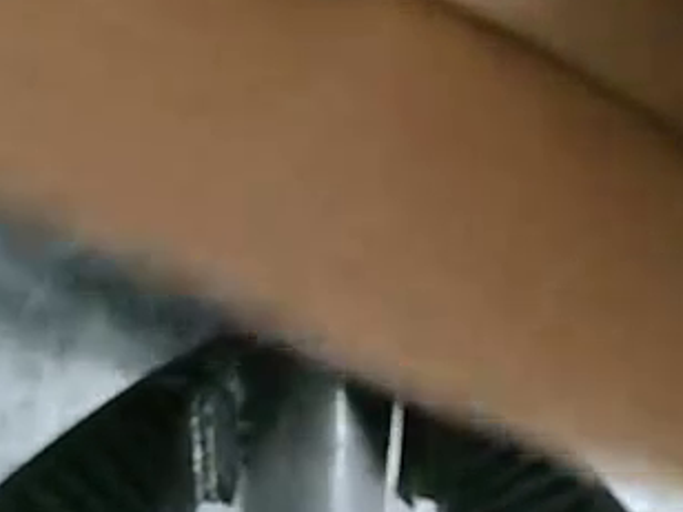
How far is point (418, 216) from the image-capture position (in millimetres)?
69

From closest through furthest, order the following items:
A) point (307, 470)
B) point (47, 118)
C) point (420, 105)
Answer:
point (47, 118) < point (420, 105) < point (307, 470)

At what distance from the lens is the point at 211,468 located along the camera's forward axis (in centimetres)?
11.3

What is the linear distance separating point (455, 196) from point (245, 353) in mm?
48

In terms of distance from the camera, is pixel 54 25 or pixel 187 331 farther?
pixel 187 331

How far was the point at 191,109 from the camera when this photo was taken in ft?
0.21

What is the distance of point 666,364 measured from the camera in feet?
0.23

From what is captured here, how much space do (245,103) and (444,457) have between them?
0.172 ft

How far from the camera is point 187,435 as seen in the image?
4.28 inches

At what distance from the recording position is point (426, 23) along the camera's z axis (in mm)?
93

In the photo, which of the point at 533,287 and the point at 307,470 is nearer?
the point at 533,287

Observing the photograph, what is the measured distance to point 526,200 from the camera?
78 millimetres

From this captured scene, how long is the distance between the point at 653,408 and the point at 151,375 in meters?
0.07

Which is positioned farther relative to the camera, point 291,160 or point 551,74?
point 551,74

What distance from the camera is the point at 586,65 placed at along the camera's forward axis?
100 mm

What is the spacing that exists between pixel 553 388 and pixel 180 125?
1.12 inches

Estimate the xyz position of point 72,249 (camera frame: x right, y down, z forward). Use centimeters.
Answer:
(-3.1, -0.1, 11.5)

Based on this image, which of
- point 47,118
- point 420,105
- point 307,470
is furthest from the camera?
point 307,470

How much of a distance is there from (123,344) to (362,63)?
5.8 cm

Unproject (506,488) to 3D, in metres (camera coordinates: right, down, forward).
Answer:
(0.016, 0.023, 0.101)

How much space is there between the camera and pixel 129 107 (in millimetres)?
62

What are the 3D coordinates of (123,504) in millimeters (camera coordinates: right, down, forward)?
(-21, 23, 96)
